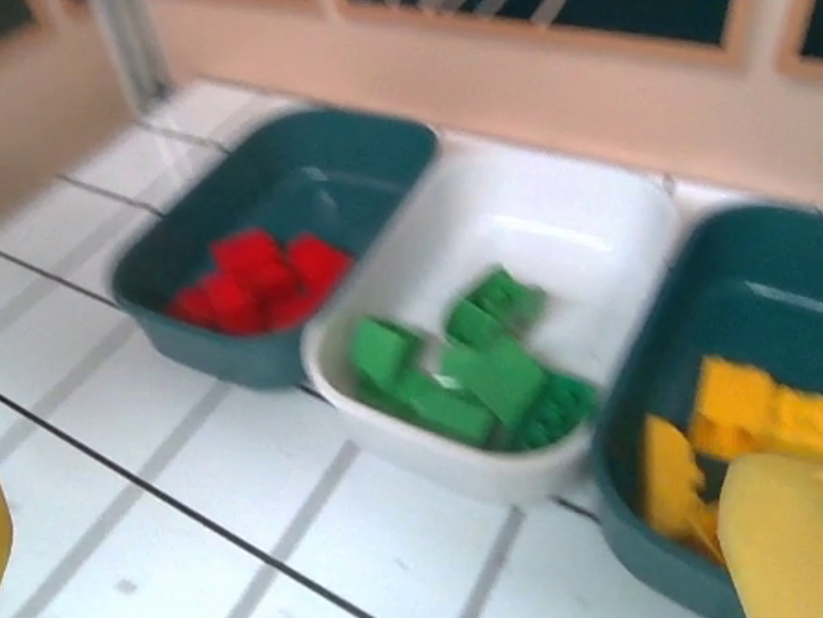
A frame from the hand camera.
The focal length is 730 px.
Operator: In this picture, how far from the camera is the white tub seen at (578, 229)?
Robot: About 512 mm
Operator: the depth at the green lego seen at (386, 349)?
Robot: About 423 mm
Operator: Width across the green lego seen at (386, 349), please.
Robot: About 37 mm
